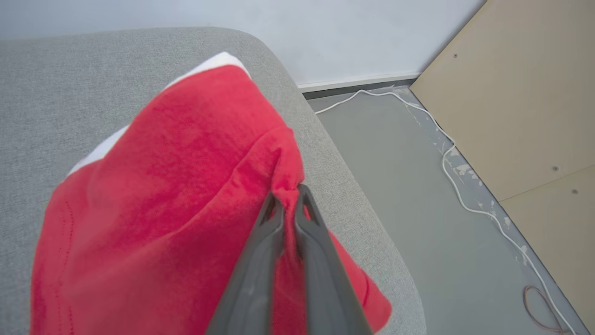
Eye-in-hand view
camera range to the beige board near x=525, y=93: 26 inches
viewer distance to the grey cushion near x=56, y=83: 8 inches
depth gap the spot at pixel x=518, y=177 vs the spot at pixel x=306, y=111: 17 inches
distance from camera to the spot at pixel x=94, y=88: 9 inches
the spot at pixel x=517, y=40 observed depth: 26 inches
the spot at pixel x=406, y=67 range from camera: 35 inches
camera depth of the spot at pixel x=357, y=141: 30 inches
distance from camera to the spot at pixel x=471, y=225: 28 inches
